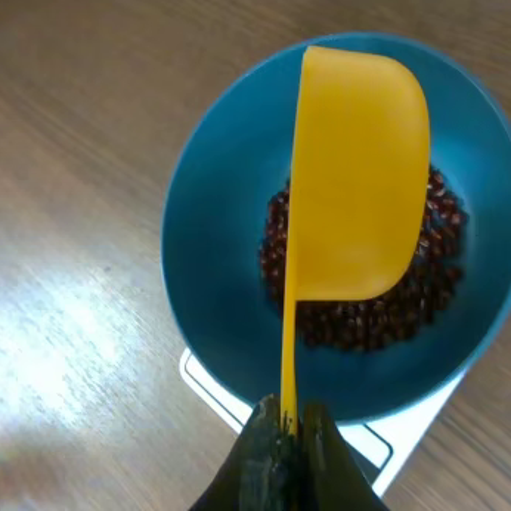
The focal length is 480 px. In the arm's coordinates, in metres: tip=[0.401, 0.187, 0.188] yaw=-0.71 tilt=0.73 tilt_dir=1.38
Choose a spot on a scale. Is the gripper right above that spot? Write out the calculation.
Scale: at (381, 439)
Going straight down, the gripper lands at: (415, 373)
Error right in the image ≈ -0.029 m
Error up in the image ≈ -0.040 m
Image right, in the arm's axes = (cos(yaw), sin(yaw)) = (cos(-0.71), sin(-0.71)) = (0.758, -0.652)
Image up, in the arm's axes = (-sin(yaw), cos(yaw)) = (0.652, 0.758)
Move = error right * image right + error up * image up = -0.029 * (0.758, -0.652) + (-0.040) * (0.652, 0.758) = (-0.048, -0.011) m
New position = tip + move = (0.401, 0.187) + (-0.048, -0.011) = (0.353, 0.176) m
Length of the move = sqrt((-0.048)^2 + (-0.011)^2) = 0.049 m
Lined up (within 0.02 m)? 0.049 >= 0.02, so no
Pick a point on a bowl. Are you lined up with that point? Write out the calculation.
Bowl: at (234, 164)
Going straight down, the gripper lands at: (415, 373)
Error right in the image ≈ -0.094 m
Error up in the image ≈ 0.108 m
Image right, in the arm's axes = (cos(yaw), sin(yaw)) = (cos(-0.71), sin(-0.71)) = (0.758, -0.652)
Image up, in the arm's axes = (-sin(yaw), cos(yaw)) = (0.652, 0.758)
Move = error right * image right + error up * image up = -0.094 * (0.758, -0.652) + 0.108 * (0.652, 0.758) = (-0.001, 0.143) m
New position = tip + move = (0.401, 0.187) + (-0.001, 0.143) = (0.400, 0.330) m
Length of the move = sqrt((-0.001)^2 + 0.143^2) = 0.143 m
Lined up (within 0.02 m)? 0.143 >= 0.02, so no
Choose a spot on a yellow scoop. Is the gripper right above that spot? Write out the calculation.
Yellow scoop: at (362, 120)
Going straight down, the gripper lands at: (415, 373)
Error right in the image ≈ 0.014 m, after correcting for the viewing angle (in raw pixels, the point is left of the landing spot)
Error up in the image ≈ 0.063 m
Image right, in the arm's axes = (cos(yaw), sin(yaw)) = (cos(-0.71), sin(-0.71)) = (0.758, -0.652)
Image up, in the arm's axes = (-sin(yaw), cos(yaw)) = (0.652, 0.758)
Move = error right * image right + error up * image up = 0.014 * (0.758, -0.652) + 0.063 * (0.652, 0.758) = (0.052, 0.039) m
New position = tip + move = (0.401, 0.187) + (0.052, 0.039) = (0.453, 0.226) m
Length of the move = sqrt(0.052^2 + 0.039^2) = 0.065 m
Lined up (within 0.02 m)? 0.065 >= 0.02, so no
